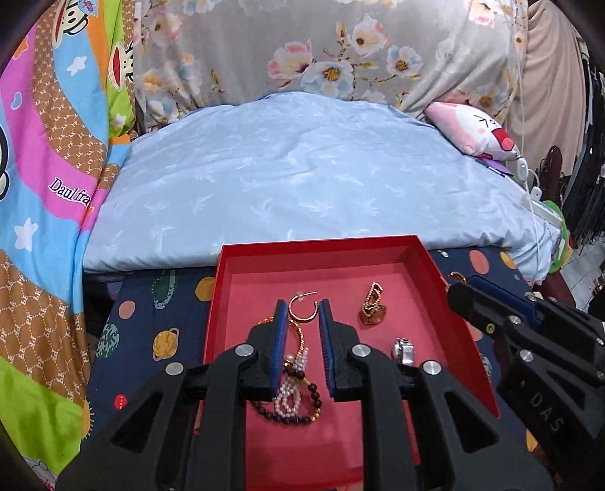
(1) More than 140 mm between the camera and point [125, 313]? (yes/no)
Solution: Yes
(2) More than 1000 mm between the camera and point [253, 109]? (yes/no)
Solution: No
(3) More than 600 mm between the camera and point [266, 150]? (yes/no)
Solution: No
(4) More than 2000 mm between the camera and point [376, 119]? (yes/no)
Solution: No
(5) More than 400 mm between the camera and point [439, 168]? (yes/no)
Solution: Yes
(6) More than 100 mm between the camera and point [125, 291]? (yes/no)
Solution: Yes
